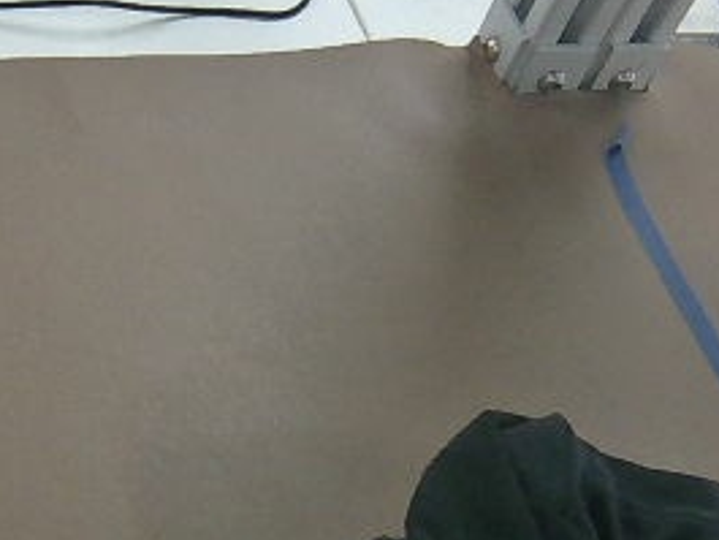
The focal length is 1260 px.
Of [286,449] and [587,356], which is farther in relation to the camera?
[587,356]

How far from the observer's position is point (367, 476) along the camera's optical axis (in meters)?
0.367

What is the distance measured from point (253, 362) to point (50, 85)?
0.418 ft

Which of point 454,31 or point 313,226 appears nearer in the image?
point 313,226

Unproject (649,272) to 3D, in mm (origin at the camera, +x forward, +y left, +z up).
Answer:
(463, -101, -2)

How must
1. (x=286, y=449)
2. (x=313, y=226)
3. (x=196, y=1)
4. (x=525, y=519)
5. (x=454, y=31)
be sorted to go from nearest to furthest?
(x=525, y=519) < (x=286, y=449) < (x=313, y=226) < (x=196, y=1) < (x=454, y=31)

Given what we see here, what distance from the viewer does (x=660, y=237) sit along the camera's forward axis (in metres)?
0.476

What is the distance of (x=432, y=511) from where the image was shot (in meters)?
0.308

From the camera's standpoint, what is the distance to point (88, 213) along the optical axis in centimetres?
40.0

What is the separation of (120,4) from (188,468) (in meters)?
0.356

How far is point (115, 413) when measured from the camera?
0.354 metres

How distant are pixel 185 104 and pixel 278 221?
0.191 ft

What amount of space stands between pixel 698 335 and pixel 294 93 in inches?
6.48

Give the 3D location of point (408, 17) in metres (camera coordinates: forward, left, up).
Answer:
(0.707, -0.025, 0.134)

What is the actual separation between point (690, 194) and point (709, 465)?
125 millimetres

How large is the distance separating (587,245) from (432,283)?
6.7cm

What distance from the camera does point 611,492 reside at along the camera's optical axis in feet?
1.037

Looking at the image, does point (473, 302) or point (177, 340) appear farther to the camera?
point (473, 302)

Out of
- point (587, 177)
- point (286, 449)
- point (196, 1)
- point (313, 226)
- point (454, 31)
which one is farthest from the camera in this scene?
point (454, 31)

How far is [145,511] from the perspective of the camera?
337 millimetres

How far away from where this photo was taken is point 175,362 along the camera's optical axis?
0.373 m

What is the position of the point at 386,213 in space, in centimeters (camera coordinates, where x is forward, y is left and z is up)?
(44.1, -0.9, 1.9)

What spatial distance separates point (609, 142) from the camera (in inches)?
19.70
